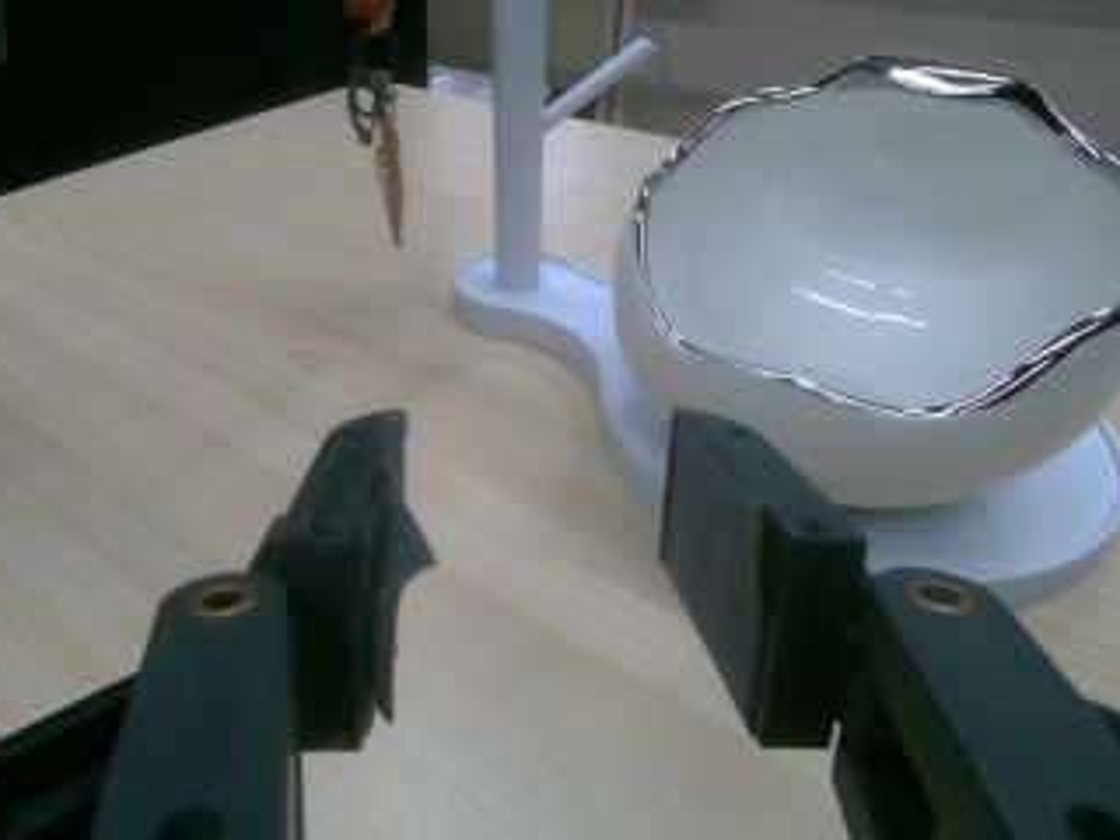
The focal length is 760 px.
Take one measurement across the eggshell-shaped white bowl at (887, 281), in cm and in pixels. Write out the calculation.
Physical size: about 13.1 cm
Opposite edges: (673, 153), (1114, 392)
Size in pixels = sqrt((1114 - 673)^2 + (392 - 153)^2) = 502 px
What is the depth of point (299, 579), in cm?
7.2
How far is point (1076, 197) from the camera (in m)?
0.200
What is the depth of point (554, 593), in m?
0.221
